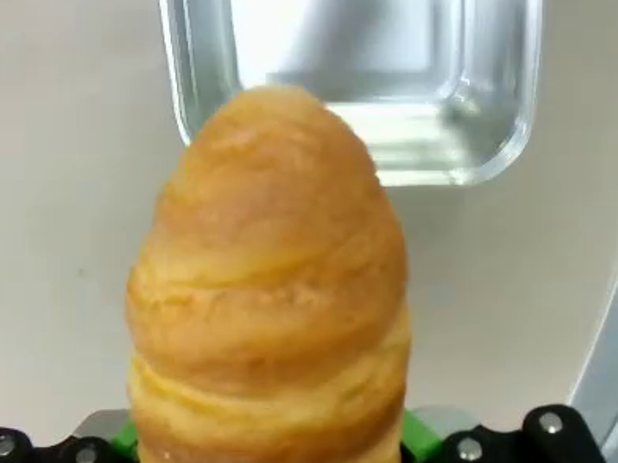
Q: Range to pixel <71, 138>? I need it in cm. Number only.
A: 24.1
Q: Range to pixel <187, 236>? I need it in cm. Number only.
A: 9.2
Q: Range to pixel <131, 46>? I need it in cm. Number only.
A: 22.3
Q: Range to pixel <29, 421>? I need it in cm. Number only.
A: 31.6
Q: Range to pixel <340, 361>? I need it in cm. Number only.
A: 9.0
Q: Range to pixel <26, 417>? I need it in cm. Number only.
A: 31.5
